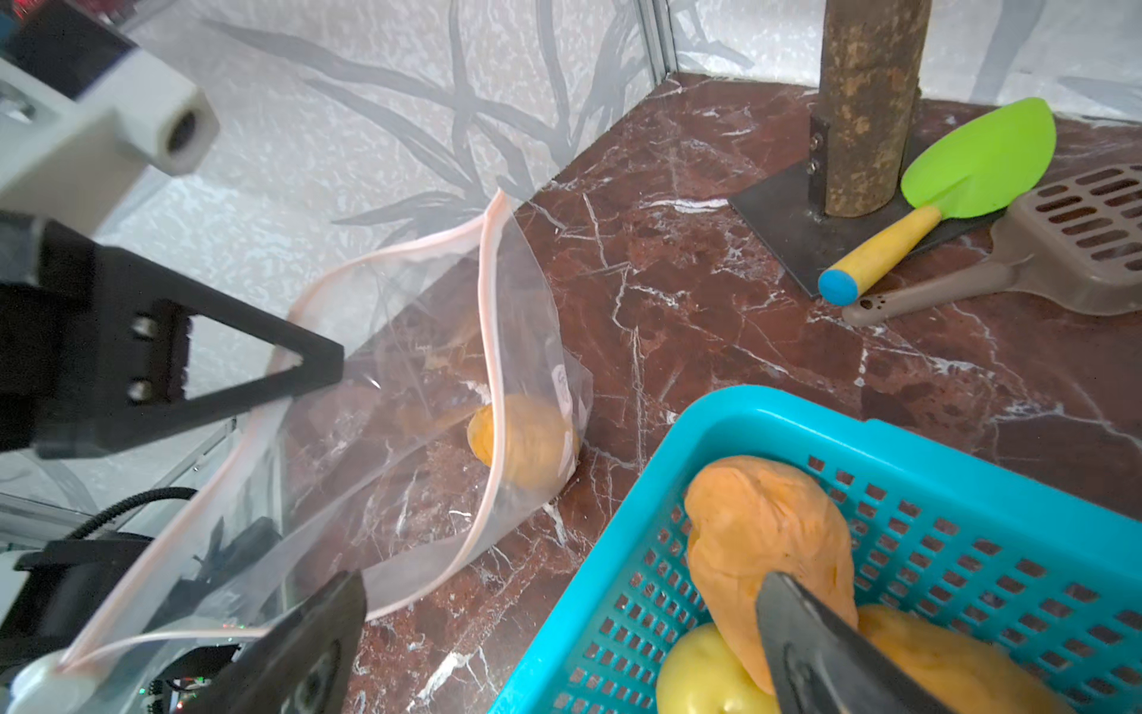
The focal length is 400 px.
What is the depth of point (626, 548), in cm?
16.6
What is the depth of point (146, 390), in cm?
14.0
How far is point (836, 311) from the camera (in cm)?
29.2
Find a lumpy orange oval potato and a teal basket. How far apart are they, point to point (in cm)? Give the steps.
Lumpy orange oval potato: pixel (767, 522), depth ≈ 14.9 cm
Teal basket: pixel (981, 551), depth ≈ 13.9 cm
Gap across the image ≈ 7.0 cm
Depth gap = 14.9 - 13.9 = 1.0 cm
Distance = √(gap across the image² + depth gap²) = √(7.0² + 1.0²) = 7.1 cm
